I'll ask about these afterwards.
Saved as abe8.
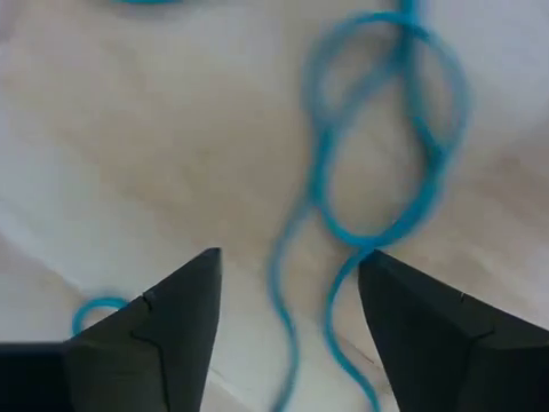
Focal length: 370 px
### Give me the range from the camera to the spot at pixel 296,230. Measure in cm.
10 centimeters, roughly.

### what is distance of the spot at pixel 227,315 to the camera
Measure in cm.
Estimated at 12 centimeters.

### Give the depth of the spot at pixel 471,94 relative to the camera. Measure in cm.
Approximately 9 centimeters.

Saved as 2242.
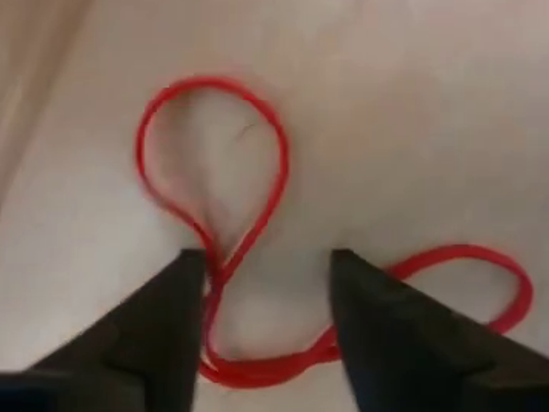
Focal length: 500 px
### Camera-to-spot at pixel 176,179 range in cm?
The depth is 8 centimeters.

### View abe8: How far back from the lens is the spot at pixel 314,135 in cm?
10 centimeters from the camera.

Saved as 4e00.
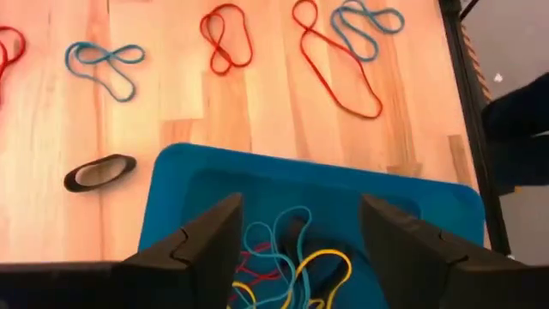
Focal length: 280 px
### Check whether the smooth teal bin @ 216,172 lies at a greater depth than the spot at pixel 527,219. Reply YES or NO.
NO.

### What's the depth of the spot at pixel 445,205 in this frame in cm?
Depth: 25 centimeters.

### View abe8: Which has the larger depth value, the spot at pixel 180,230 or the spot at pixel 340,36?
The spot at pixel 180,230 is the more distant one.

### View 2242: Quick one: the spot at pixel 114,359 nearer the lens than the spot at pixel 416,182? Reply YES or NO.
YES.

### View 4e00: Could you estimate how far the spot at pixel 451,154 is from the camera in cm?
Roughly 29 centimeters.

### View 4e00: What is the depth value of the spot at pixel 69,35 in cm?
27 centimeters, roughly.

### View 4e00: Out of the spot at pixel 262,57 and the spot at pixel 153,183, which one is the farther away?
The spot at pixel 262,57 sits farther back.

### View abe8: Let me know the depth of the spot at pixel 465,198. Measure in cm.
Estimated at 10 centimeters.

